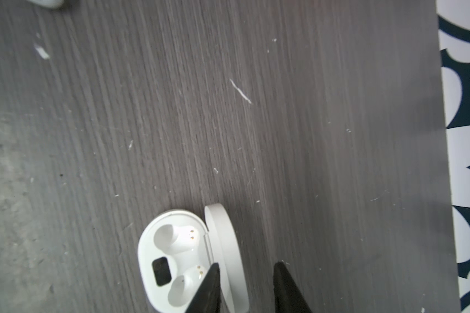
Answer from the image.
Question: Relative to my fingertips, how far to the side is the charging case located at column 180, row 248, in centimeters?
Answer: The off-center distance of the charging case located at column 180, row 248 from the gripper centerline is 4.0cm left.

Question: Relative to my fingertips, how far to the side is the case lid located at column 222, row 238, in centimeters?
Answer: The off-center distance of the case lid located at column 222, row 238 from the gripper centerline is 1.2cm left.

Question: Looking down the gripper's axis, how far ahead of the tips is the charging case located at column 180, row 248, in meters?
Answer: The remaining forward travel before the fingers are even with the charging case located at column 180, row 248 is 0.017m.

